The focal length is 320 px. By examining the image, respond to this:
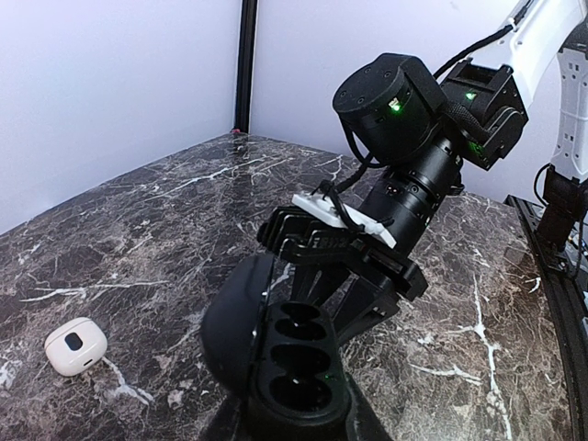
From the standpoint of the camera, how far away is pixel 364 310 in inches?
7.97

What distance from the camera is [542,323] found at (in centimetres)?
27.2

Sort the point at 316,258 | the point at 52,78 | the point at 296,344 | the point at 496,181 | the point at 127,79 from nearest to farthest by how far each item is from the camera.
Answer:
the point at 296,344, the point at 316,258, the point at 52,78, the point at 127,79, the point at 496,181

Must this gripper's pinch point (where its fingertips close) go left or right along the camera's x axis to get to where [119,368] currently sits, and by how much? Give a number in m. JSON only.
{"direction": "left", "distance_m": 0.135}

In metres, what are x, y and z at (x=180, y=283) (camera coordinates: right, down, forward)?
(-0.107, 0.062, 0.302)

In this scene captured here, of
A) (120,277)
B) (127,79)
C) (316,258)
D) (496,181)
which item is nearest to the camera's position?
(316,258)

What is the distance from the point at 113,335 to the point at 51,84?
395 millimetres

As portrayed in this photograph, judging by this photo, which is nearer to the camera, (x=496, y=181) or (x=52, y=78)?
(x=52, y=78)

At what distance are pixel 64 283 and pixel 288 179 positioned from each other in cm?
38.9

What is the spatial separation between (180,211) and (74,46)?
1.081 feet

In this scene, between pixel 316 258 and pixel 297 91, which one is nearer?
pixel 316 258

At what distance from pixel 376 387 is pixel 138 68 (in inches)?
24.13

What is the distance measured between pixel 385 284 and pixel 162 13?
2.032 ft

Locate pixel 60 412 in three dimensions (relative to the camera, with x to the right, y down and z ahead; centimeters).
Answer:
(-16.7, 14.1, 16.1)

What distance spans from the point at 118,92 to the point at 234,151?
0.911 feet

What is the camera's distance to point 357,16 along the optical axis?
0.603 m

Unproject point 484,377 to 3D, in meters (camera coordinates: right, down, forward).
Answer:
(0.177, 0.139, 0.220)

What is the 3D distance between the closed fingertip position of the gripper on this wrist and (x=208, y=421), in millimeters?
137

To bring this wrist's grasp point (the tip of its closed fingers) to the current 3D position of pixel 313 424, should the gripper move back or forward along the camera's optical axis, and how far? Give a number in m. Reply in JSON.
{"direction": "back", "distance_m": 0.036}

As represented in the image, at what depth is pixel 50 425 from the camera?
5.89 inches

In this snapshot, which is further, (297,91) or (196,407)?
(297,91)

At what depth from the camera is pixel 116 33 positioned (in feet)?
1.397

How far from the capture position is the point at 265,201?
0.472 m

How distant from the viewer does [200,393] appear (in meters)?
0.203

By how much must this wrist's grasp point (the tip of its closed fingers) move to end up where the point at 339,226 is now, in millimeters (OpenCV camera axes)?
(28, -51, 86)

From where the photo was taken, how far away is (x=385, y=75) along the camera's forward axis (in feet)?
0.628

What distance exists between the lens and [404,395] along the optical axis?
211 millimetres
